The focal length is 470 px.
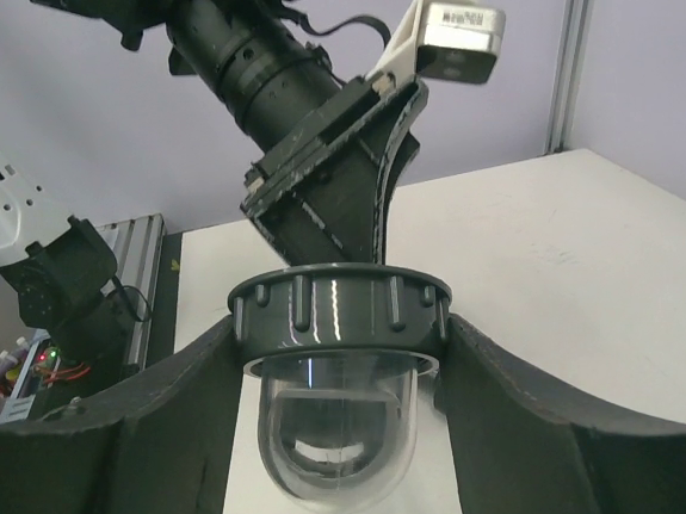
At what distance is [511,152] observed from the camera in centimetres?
88.9

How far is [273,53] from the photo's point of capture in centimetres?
23.8

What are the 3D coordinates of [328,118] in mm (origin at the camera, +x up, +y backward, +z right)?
(64, -218, -7)

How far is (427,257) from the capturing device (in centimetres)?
59.8

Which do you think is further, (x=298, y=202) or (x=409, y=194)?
(x=409, y=194)

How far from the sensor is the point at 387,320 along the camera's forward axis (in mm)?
118

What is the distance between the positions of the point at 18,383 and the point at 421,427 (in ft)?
1.383

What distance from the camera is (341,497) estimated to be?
130mm

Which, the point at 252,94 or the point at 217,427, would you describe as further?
the point at 252,94

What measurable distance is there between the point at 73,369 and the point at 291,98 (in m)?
0.398

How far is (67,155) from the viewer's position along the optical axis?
0.704 metres

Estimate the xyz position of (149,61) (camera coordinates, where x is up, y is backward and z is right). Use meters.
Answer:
(0.272, -0.657, -0.268)

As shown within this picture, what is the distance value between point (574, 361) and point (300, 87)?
367 mm

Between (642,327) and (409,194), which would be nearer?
(642,327)

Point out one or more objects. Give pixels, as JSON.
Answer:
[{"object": "clear connector", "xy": [337, 438]}]

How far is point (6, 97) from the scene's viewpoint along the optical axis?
0.640 meters

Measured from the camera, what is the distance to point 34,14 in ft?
1.953

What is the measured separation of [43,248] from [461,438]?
0.406 m
